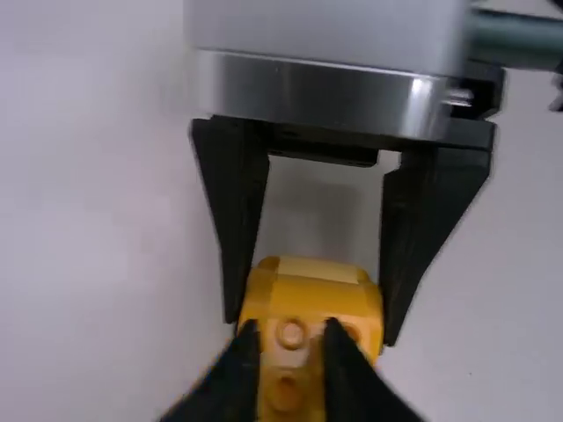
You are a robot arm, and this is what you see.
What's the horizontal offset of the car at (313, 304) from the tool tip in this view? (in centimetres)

0.7 right

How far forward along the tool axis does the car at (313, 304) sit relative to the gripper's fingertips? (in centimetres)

1.6

